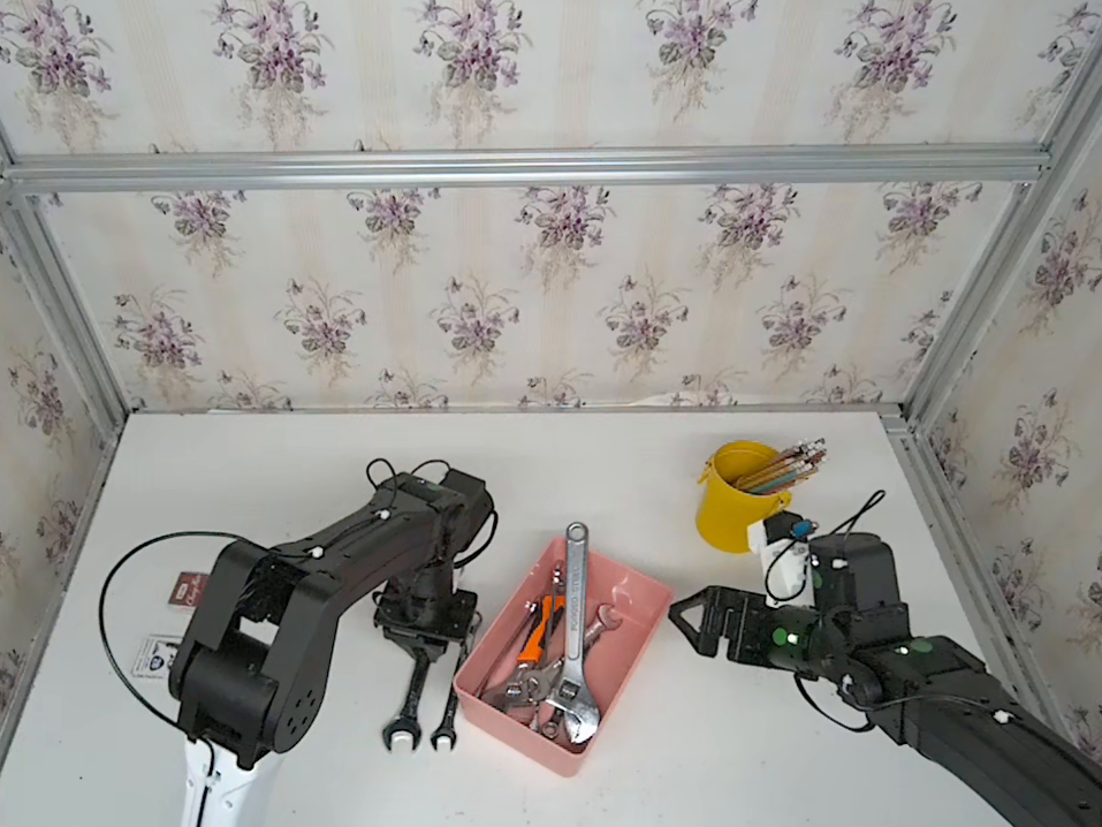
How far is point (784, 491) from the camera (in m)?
0.998
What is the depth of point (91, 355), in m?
1.148
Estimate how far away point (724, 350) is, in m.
1.211
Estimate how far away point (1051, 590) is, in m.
1.018
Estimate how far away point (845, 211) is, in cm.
104.7
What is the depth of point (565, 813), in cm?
86.6
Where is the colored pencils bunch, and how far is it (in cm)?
(789, 468), 96.3 cm
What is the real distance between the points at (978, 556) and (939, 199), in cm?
47.1
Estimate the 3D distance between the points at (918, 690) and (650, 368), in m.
0.716
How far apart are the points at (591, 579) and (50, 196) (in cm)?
78.3
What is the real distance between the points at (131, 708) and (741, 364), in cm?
97.2
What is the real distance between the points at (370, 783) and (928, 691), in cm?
57.1
